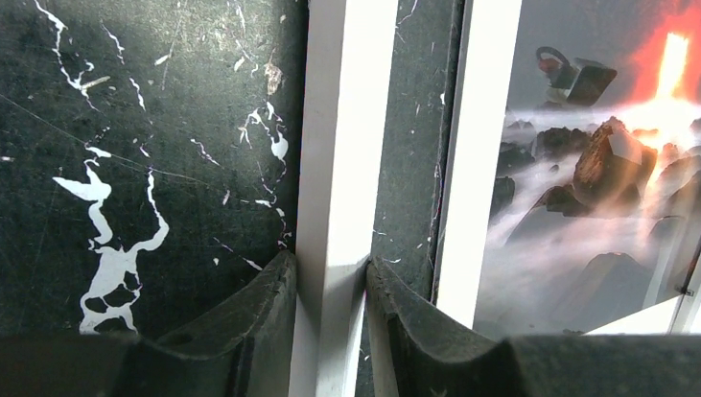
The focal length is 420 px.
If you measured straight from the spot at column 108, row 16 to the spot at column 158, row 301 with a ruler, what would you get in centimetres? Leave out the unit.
8.3

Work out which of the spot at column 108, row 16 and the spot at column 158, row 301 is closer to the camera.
spot at column 108, row 16

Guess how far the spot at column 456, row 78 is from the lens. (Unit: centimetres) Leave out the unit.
16.3

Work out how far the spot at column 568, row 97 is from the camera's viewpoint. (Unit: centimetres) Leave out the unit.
19.6

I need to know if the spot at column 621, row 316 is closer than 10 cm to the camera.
no

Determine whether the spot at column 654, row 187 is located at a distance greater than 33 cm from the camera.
no

